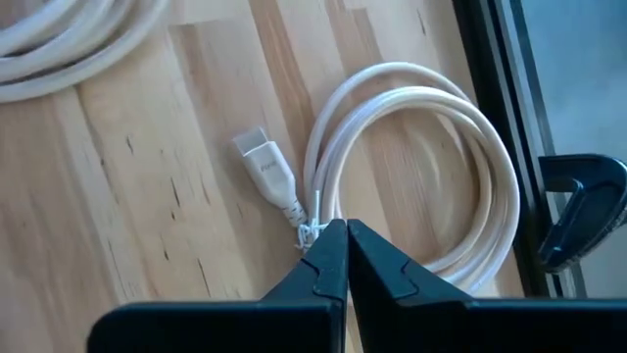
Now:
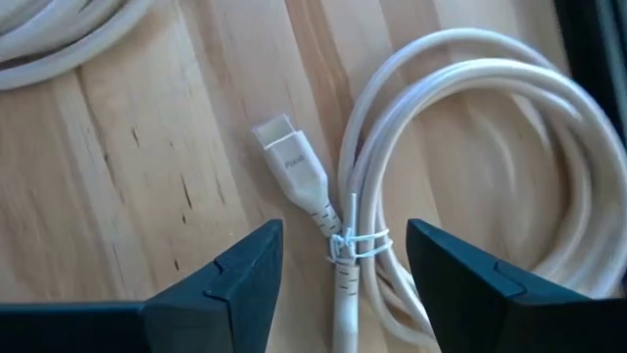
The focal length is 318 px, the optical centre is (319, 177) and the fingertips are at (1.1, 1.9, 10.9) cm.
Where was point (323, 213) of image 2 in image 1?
[292, 207]
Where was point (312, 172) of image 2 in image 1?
[282, 174]
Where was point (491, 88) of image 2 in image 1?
[420, 109]
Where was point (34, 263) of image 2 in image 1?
[35, 259]
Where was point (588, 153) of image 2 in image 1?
[490, 162]
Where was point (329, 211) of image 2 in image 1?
[297, 205]
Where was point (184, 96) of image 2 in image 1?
[173, 109]
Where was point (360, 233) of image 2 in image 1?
[322, 222]
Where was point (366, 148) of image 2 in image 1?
[326, 155]
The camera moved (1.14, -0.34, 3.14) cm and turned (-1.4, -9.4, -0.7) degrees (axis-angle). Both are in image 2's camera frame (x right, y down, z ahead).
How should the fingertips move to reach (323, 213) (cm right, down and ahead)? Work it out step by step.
Same point in image 1: (292, 207)
Lens distortion: small
With the camera's turn undone = (292, 207) rotated by (1.4, 9.4, 0.7) degrees = (344, 199)
Shift in x = 344 - 323 = 21 px
Pixels from centre = 344 - 319 = 25 px
Depth = (focal length * move right - pixels from centre * move ahead) / shift = (318 * 1.14 - 25 * 3.14) / 21 = (362.52 - 78.5) / 21 = 284.02 / 21 = 13.5 cm
Right of the camera = (x - centre x) * depth / focal length = (323 - 319) * 13.5 / 318 = 0.2 cm
Down from the camera = (y - centre y) * depth / focal length = (213 - 177) * 13.5 / 318 = 1.5 cm
Offset = (right, down, depth) - fingertips = (0.2, 1.5, 13.5) - (1.1, 1.9, 10.9) = (-0.9, -0.4, 2.6) cm
Would the fingertips close on that exact spot? no
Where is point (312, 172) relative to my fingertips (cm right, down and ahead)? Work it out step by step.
Same point in image 1: (282, 174)
Lens distortion: small
With the camera's turn undone = (282, 174) rotated by (1.4, 9.4, 0.7) degrees = (334, 166)
Shift in x = 334 - 312 = 22 px
Pixels from centre = 334 - 319 = 15 px
Depth = (focal length * move right - pixels from centre * move ahead) / shift = (318 * 1.14 - 15 * 3.14) / 22 = (362.52 - 47.1) / 22 = 315.42 / 22 = 14.3 cm
Right of the camera = (x - centre x) * depth / focal length = (312 - 319) * 14.3 / 318 = -0.3 cm
Down from the camera = (y - centre y) * depth / focal length = (172 - 177) * 14.3 / 318 = -0.2 cm
Offset = (right, down, depth) - fingertips = (-0.3, -0.2, 14.3) - (1.1, 1.9, 10.9) = (-1.4, -2.1, 3.4) cm
Would the fingertips close on that exact spot? no
